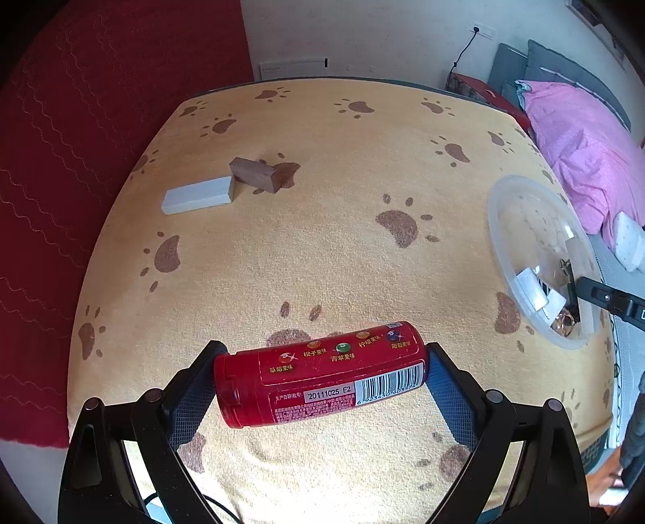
* **the white block at (198, 196) depth (from camera):** 241 millimeters
* **closer one (the red candy tube at (321, 375), point (234, 212)):** the red candy tube at (321, 375)
* **farther one between point (451, 350) and point (270, 225):** point (270, 225)
* **the brown block at (256, 173) depth value:** 237 millimeters
* **extra depth of point (392, 151) over the yellow cloth at (323, 242):** 53 millimeters
* **true distance the brown block at (256, 173) to the white block at (198, 196):** 71 millimeters
* **more distant: point (404, 424) or point (292, 285):** point (292, 285)
* **measured depth of point (422, 229):** 234 millimeters
